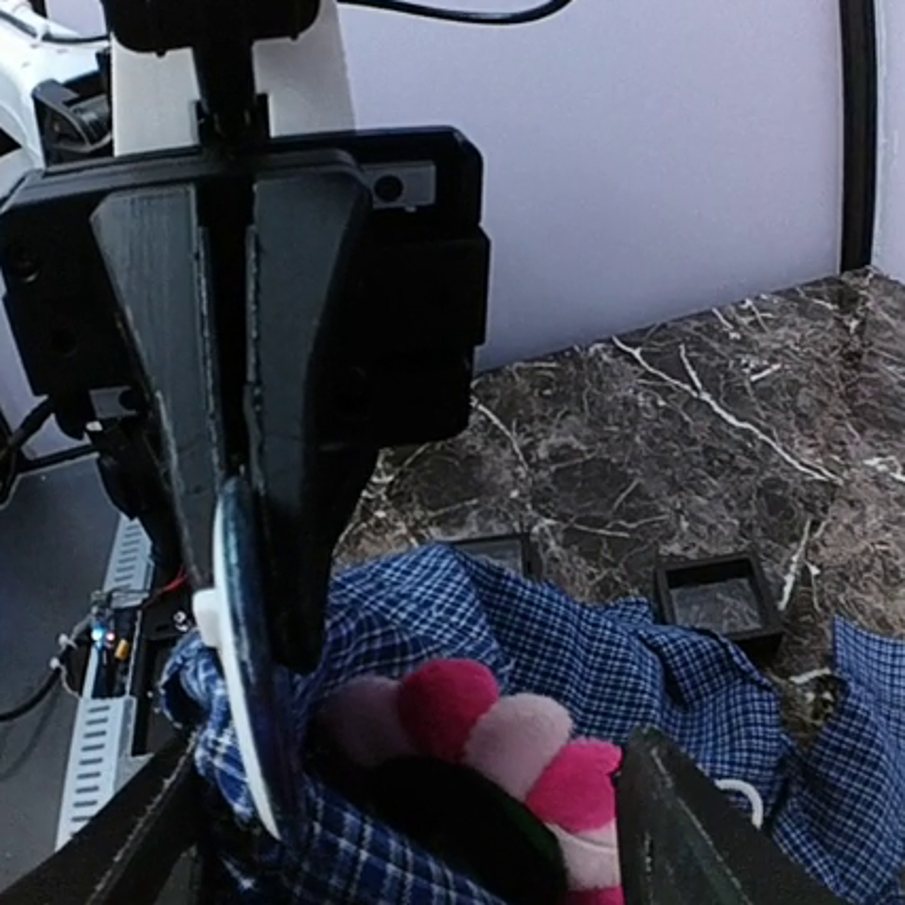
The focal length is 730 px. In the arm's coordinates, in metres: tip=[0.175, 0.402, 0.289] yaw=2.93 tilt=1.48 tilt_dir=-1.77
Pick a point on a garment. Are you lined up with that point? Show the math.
Garment: at (857, 800)
Spot straight below the gripper: (435, 797)
Error right in the picture ~ 0.168 m
Error up in the picture ~ 0.075 m
Picture right, in the arm's axes = (cos(yaw), sin(yaw)) = (cos(2.93), sin(2.93)) = (-0.978, 0.210)
Picture up, in the arm's axes = (-sin(yaw), cos(yaw)) = (-0.210, -0.978)
Move = error right * picture right + error up * picture up = 0.168 * (-0.978, 0.210) + 0.075 * (-0.210, -0.978) = (-0.180, -0.038) m
Goal = tip + move = (0.175, 0.402) + (-0.180, -0.038) = (-0.005, 0.364) m
Length of the move = sqrt((-0.180)**2 + (-0.038)**2) = 0.184 m
Lined up (within 0.02 m)? 0.184 >= 0.02, so no
